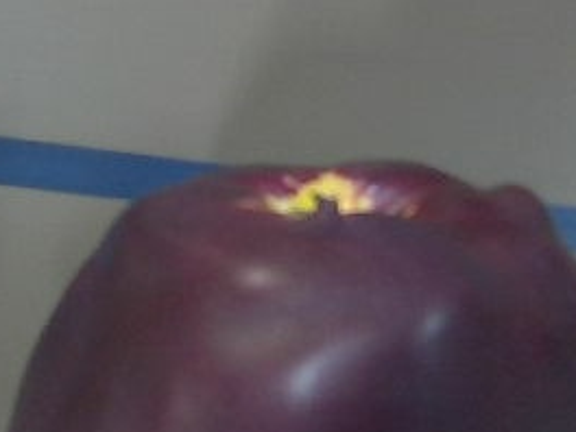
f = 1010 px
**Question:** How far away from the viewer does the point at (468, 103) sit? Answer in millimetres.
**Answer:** 217mm.

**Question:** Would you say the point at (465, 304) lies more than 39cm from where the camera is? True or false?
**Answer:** False.

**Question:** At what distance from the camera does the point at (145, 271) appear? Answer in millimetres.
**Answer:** 167mm.

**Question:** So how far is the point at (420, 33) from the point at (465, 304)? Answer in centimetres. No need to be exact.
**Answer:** 6cm.

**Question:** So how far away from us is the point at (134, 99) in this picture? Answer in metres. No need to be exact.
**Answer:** 0.20m.

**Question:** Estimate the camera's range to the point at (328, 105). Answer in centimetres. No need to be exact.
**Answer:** 21cm.

